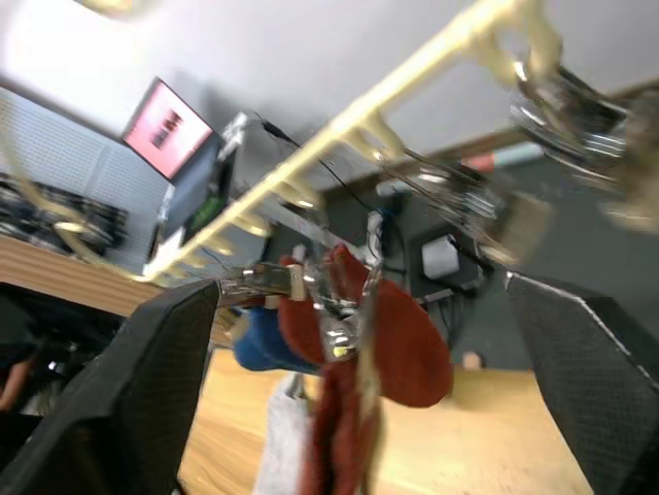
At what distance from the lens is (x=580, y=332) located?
7.5 cm

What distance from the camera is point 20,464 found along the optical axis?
2.02 inches

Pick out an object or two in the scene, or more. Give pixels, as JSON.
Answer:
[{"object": "red sock", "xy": [396, 345]}]

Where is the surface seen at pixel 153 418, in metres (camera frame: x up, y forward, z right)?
(-0.029, 0.068, -0.030)

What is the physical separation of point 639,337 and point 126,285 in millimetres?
553

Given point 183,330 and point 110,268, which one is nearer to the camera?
point 183,330

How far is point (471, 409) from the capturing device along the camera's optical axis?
1.076 ft

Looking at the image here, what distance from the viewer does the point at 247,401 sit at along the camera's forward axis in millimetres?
552

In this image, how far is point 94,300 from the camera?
1.653 ft

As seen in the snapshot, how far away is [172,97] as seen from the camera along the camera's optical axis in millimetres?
1233

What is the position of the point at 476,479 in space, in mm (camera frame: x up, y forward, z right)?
(-179, 304, 111)

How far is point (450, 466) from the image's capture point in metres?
0.322

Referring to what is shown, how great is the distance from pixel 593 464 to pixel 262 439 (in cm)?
49.3

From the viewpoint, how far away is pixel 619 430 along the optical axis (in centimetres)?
6.6

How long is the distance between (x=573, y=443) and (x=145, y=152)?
1.543 meters

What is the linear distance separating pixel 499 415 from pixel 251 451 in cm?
32.9

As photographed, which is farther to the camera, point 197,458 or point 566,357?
point 197,458
